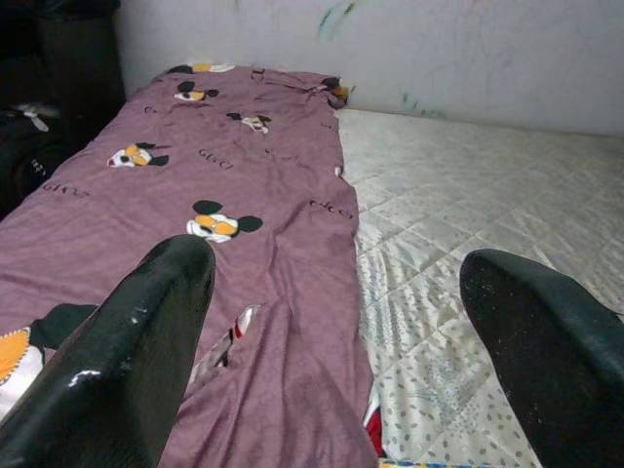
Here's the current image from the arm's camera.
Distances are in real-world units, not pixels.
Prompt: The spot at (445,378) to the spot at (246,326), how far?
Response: 10.2 in

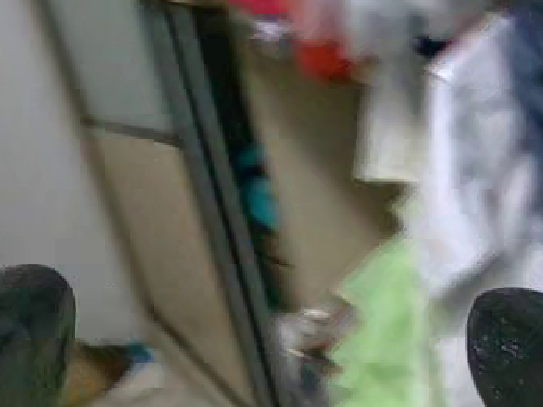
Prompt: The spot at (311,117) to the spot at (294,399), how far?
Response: 19.3 in

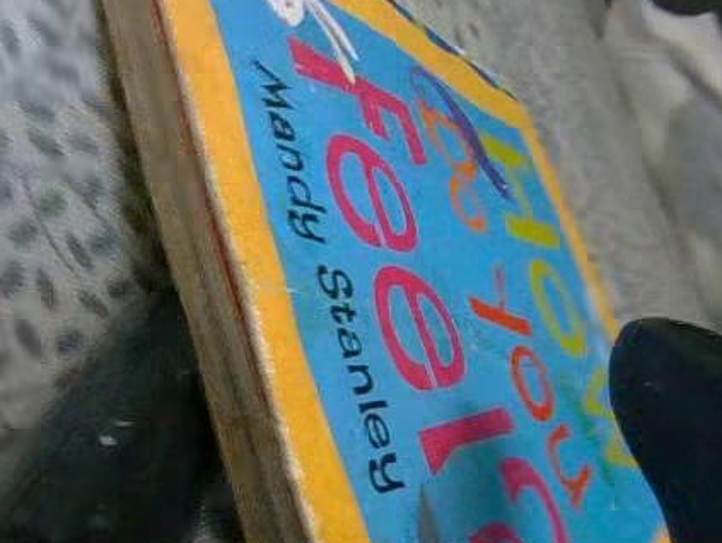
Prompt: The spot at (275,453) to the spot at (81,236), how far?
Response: 1.5 in

